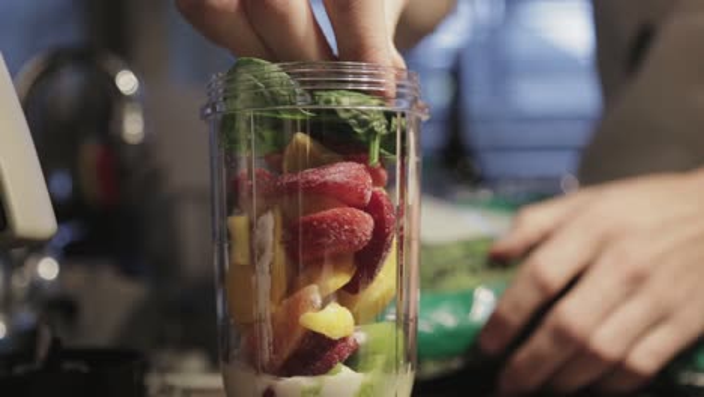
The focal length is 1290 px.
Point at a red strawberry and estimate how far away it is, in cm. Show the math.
Location: (376, 242)
Edge pixels: (357, 292), (385, 193)
Size in pixels = √((385 − 357)² + (292 − 193)²) = 103 px
Actual size ≈ 4.6 cm
Distance from the camera = focal length × actual size / size in pixels = 1290 × 4.6 / 103 = 57.6 cm
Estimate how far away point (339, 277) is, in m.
0.56
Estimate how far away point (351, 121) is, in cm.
56.3
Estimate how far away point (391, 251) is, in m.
0.59
